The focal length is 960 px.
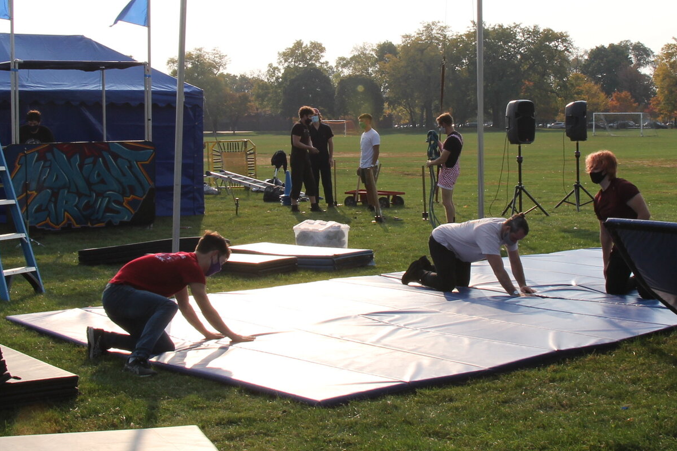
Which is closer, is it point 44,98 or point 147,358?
point 147,358

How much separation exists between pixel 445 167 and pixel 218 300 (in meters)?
6.21

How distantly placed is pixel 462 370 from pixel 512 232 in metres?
2.06

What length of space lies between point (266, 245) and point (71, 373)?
593 cm

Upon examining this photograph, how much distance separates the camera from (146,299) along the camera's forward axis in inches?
245

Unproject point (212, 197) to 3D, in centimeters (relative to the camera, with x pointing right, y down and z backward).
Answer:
(-266, -61, -2029)

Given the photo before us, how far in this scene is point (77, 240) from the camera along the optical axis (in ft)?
43.5

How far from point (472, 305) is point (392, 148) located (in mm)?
42839

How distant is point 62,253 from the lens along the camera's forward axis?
12002 mm

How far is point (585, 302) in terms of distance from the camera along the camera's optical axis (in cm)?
812

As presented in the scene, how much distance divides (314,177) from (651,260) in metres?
10.6

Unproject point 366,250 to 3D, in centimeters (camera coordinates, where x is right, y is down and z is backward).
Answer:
(32, 28, -1096)

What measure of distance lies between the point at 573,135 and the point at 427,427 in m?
10.2

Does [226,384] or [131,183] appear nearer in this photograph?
[226,384]

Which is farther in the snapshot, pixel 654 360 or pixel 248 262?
pixel 248 262

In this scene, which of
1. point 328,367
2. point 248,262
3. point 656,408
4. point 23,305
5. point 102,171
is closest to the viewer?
point 656,408

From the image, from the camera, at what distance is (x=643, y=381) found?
5740mm

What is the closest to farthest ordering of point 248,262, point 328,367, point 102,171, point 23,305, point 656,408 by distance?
point 656,408 < point 328,367 < point 23,305 < point 248,262 < point 102,171

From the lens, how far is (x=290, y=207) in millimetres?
17274

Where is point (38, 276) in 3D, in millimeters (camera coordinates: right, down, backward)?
(-2781, 463, -8994)

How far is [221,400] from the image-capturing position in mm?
5469

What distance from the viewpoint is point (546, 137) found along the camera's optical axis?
6411cm

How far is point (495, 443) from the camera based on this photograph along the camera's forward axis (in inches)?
182
